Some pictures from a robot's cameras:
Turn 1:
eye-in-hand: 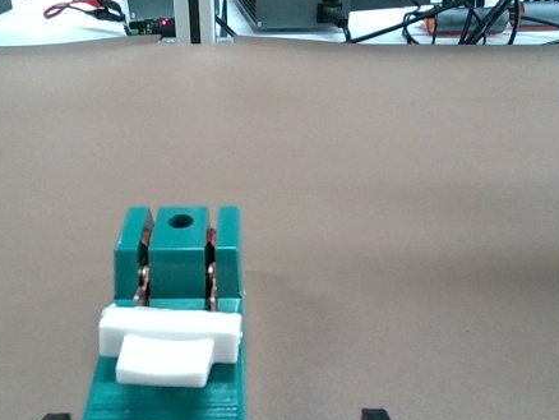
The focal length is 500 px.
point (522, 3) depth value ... 64.0 cm
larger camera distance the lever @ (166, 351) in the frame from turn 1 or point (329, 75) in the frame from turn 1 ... Point (329, 75) in the frame from turn 1
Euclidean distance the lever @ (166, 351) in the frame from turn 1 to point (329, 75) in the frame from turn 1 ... 37.7 cm
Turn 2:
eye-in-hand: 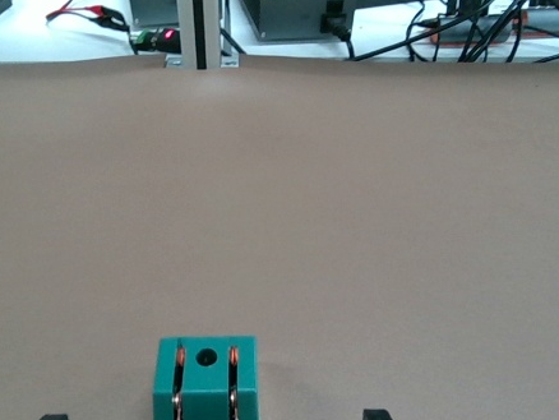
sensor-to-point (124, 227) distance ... 32.9 cm
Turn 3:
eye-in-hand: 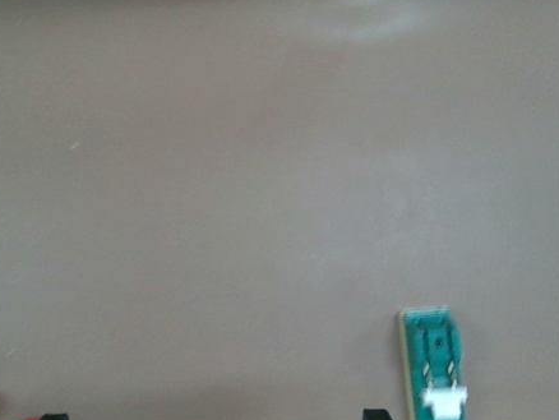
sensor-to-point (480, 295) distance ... 50.0 cm
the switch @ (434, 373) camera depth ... 45.1 cm
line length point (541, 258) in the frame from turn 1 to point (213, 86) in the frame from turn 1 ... 29.2 cm
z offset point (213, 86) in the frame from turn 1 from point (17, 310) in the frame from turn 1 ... 23.4 cm
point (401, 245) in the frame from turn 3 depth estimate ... 50.7 cm
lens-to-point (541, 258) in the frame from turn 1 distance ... 23.8 cm
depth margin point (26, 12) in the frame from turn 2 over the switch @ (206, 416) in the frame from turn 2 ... 48.5 cm
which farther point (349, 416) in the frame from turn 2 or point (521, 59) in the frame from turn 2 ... Point (521, 59) in the frame from turn 2
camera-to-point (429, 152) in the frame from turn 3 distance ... 52.4 cm
